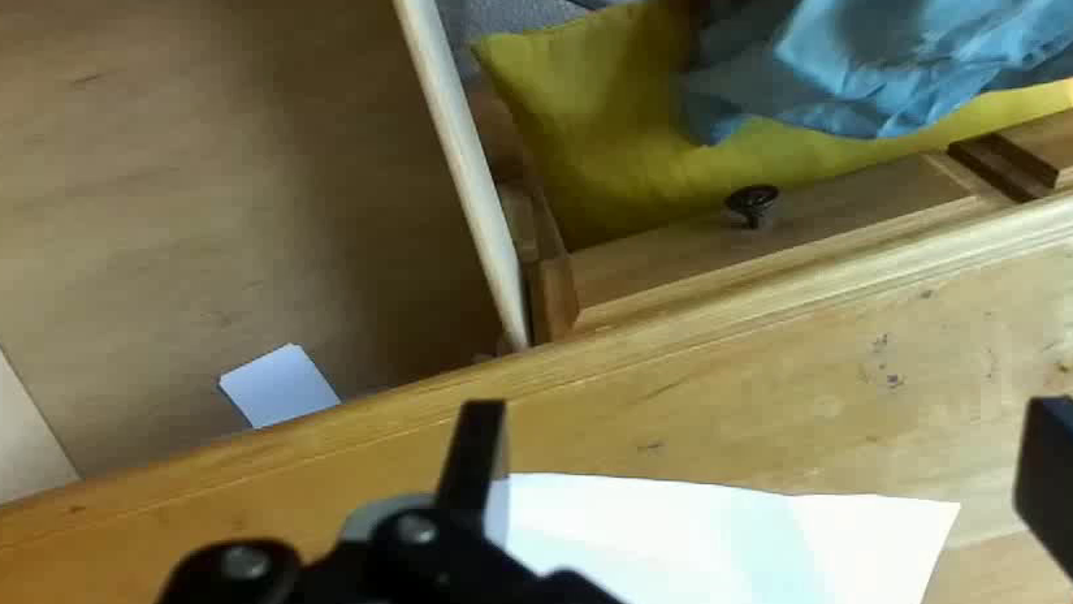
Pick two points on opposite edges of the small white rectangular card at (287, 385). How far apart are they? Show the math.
True span ≈ 6.2 cm
Opposite edges: (237, 409), (319, 371)
Span in pixels = √((319 - 237)² + (409 - 371)²) = 90 px
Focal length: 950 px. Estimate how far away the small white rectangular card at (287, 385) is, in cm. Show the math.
Depth = focal length · true span / span in pixels = 950 · 6.2 / 90 = 65.4 cm
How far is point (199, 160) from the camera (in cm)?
56.7
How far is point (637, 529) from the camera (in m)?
0.517
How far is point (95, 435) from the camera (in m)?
0.641
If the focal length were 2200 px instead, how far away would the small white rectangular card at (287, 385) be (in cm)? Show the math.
Depth = focal length · true span / span in pixels = 2200 · 6.2 / 90 = 151.6 cm
